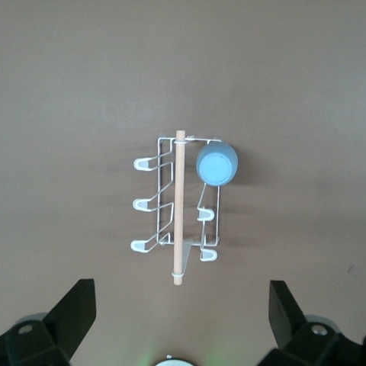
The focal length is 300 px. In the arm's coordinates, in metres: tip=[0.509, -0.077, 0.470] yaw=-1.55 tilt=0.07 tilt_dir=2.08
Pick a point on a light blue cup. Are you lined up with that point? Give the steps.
Light blue cup: at (217, 164)
Spot straight below the gripper: (209, 188)
Gap right in the image ~ 0.018 m
Gap up in the image ~ 0.060 m
Image right, in the arm's axes = (cos(yaw), sin(yaw)) = (cos(-1.55), sin(-1.55)) = (0.021, -1.000)
Image up, in the arm's axes = (-sin(yaw), cos(yaw)) = (1.000, 0.021)
Move = gap right * image right + gap up * image up = 0.018 * (0.021, -1.000) + 0.060 * (1.000, 0.021) = (0.060, -0.017) m
Target = tip + move = (0.509, -0.077) + (0.060, -0.017) = (0.569, -0.094) m
Distance to move = sqrt(0.060**2 + (-0.017)**2) = 0.062 m
Lined up (within 0.02 m)? 0.062 >= 0.02, so no
